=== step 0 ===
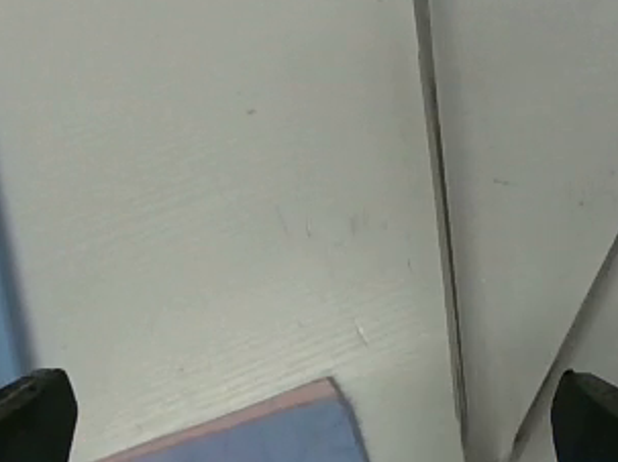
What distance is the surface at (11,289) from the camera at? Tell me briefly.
Approximately 39.0 cm.

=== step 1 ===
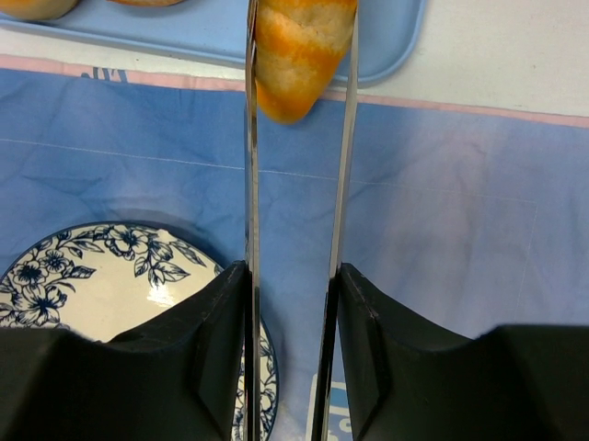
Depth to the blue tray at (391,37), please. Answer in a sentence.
It's roughly 21.8 cm from the lens.

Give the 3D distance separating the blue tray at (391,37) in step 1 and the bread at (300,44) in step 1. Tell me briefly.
roughly 7.1 cm

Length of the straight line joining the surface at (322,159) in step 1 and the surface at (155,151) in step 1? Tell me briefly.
About 11.2 cm apart.

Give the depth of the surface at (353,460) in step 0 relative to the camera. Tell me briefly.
Looks like 34.2 cm.

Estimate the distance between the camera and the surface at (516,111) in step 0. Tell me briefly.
Maybe 35.8 cm.

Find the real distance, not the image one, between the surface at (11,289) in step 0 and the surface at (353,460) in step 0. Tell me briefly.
18.5 cm or so.

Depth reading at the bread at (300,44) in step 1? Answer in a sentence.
It's 18.1 cm away.

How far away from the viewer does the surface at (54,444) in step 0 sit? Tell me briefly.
Somewhere near 13.8 cm.

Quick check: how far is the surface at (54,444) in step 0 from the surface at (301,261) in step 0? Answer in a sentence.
I get 23.2 cm.

